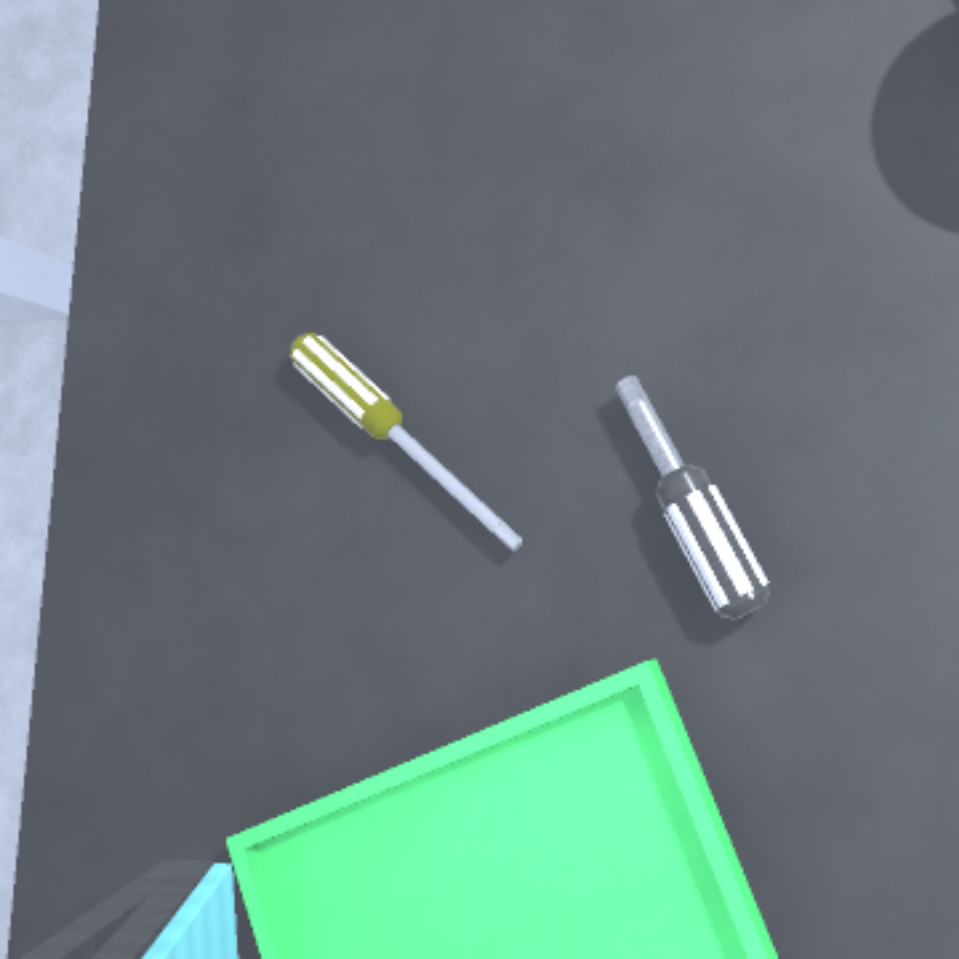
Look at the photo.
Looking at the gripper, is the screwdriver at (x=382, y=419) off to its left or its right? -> The answer is left.
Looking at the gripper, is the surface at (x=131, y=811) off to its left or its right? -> The answer is left.
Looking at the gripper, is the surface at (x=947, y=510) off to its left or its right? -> The answer is right.
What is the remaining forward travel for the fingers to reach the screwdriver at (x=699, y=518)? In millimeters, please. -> 249 millimeters along the approach axis.
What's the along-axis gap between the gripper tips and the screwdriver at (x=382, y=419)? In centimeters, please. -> 29.2 centimeters in the pointing direction.
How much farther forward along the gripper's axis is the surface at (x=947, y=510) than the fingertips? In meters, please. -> 0.249 meters along the approach axis.
